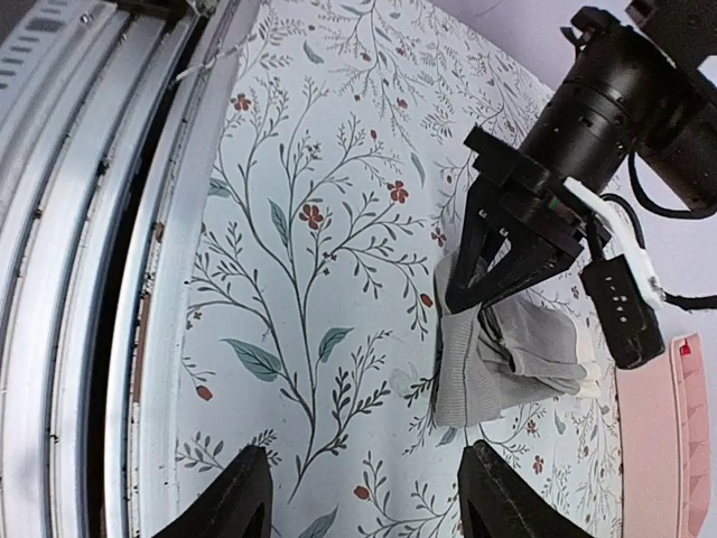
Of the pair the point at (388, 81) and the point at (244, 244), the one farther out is the point at (388, 81).
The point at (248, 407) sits 7.0 inches from the camera.
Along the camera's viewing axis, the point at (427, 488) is 8.4 inches out.
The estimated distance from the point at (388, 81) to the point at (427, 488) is 12.9 inches.
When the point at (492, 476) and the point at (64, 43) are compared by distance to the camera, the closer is the point at (492, 476).
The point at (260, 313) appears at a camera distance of 7.7 inches.
